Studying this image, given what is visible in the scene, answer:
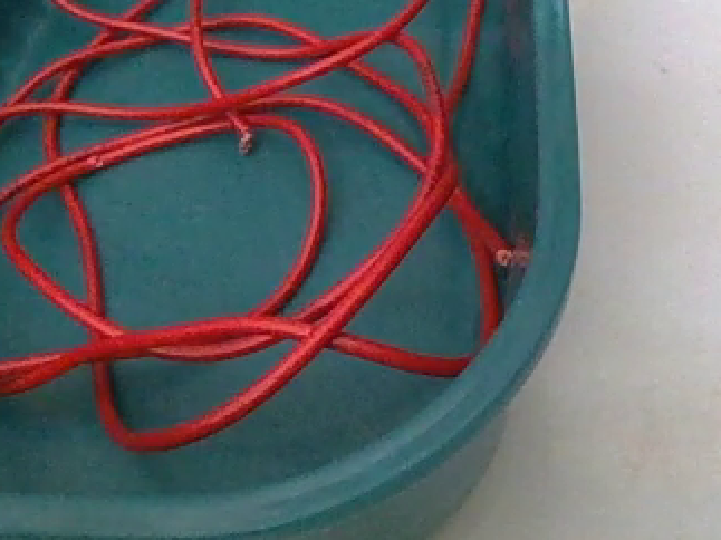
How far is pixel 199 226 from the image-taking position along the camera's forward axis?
0.21 meters

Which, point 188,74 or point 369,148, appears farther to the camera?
point 188,74

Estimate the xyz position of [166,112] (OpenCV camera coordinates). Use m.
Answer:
(-0.050, -0.040, 0.222)

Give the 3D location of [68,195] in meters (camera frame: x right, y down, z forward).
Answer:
(-0.072, -0.019, 0.215)

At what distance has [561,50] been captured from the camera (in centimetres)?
13.4

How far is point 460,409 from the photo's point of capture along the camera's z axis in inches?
4.12

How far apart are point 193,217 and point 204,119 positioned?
3.0 centimetres

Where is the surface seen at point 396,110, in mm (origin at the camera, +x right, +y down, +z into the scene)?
(9, -40, 217)

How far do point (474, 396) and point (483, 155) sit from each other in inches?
4.18

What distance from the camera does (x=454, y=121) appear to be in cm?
21.1

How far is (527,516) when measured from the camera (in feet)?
0.53

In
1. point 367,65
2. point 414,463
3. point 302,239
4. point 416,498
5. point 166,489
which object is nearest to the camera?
point 414,463

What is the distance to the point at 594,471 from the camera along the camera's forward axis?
0.543ft

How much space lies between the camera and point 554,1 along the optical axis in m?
0.14

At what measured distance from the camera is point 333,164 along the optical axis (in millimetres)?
211

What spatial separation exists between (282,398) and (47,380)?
4.6 cm

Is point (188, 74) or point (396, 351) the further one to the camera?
point (188, 74)

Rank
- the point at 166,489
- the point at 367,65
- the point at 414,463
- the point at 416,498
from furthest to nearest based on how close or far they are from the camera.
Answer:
the point at 367,65, the point at 166,489, the point at 416,498, the point at 414,463

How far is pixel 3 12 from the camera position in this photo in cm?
24.6

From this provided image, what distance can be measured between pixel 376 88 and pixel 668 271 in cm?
8.5

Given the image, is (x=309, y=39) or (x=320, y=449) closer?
(x=320, y=449)

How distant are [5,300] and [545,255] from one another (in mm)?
136

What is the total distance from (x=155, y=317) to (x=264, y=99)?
0.07 m
